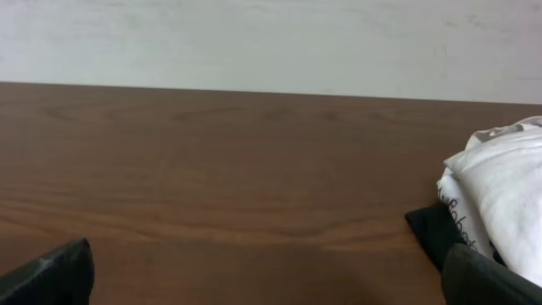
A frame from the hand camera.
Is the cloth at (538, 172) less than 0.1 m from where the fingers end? no
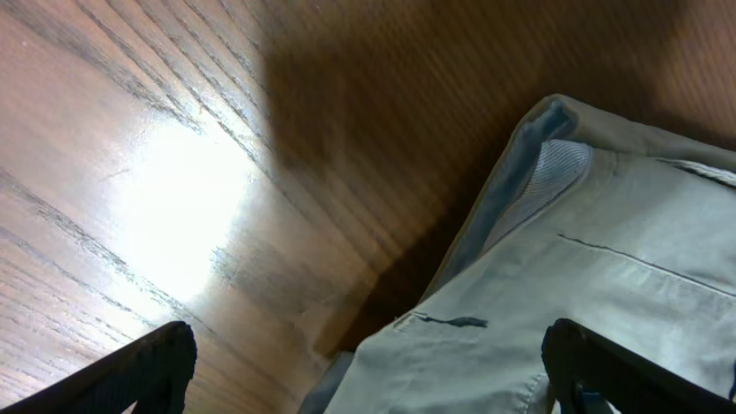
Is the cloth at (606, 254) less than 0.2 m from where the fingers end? yes
